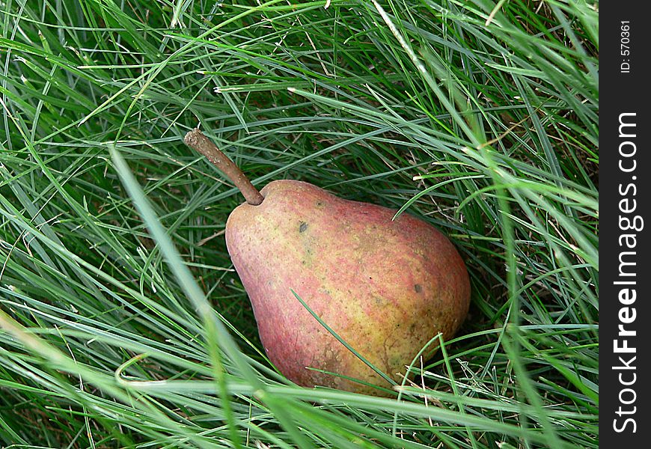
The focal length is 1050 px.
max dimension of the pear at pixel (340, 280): 0.108 meters
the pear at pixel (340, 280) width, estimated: 0.064 meters
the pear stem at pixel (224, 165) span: 0.034 meters
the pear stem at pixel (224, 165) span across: 0.005 meters
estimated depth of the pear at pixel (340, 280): 0.339 meters
